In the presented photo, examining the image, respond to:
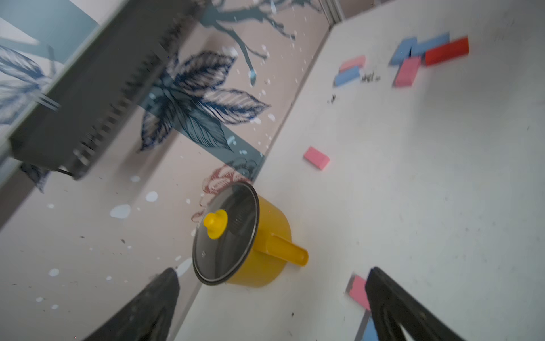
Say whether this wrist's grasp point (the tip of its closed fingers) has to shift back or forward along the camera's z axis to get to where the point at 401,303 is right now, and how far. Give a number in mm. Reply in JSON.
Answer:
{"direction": "back", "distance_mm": 24}

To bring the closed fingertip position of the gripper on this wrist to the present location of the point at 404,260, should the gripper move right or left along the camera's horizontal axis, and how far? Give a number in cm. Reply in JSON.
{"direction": "right", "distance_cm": 18.4}

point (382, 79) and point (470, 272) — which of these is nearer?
point (470, 272)

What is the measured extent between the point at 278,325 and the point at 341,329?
4.31 inches

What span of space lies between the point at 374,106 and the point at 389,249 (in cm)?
27.6

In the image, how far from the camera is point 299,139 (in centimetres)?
52.0

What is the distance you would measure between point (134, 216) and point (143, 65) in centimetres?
30.4

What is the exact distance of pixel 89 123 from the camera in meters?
0.239

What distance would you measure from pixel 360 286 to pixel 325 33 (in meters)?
0.792

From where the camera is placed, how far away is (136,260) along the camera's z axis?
431mm

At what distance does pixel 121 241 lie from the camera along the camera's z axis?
0.409m

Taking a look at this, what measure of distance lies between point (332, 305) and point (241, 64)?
0.558 meters

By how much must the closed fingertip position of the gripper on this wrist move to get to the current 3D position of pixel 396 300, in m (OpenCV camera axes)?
(0.048, -0.002, -0.022)

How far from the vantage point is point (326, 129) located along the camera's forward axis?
474mm

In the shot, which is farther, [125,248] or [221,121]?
[221,121]

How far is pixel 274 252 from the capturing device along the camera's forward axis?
0.278 metres

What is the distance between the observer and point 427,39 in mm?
412

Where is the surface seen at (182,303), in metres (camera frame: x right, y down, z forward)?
(-0.235, 0.340, 0.508)

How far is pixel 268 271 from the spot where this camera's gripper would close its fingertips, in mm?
267

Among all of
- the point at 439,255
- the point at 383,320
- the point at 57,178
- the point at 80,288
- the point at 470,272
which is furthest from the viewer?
the point at 80,288

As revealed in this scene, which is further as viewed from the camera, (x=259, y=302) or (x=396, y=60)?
(x=396, y=60)

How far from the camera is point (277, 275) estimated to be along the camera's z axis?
0.356 metres

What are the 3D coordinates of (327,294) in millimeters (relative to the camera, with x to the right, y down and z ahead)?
(89, 190, 303)

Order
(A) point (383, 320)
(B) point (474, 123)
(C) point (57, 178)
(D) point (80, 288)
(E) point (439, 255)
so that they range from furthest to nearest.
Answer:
1. (D) point (80, 288)
2. (C) point (57, 178)
3. (B) point (474, 123)
4. (E) point (439, 255)
5. (A) point (383, 320)

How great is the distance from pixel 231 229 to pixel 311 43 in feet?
2.198

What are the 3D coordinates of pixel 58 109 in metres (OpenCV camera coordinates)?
(-0.240, -0.060, 0.216)

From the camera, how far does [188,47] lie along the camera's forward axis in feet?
1.472
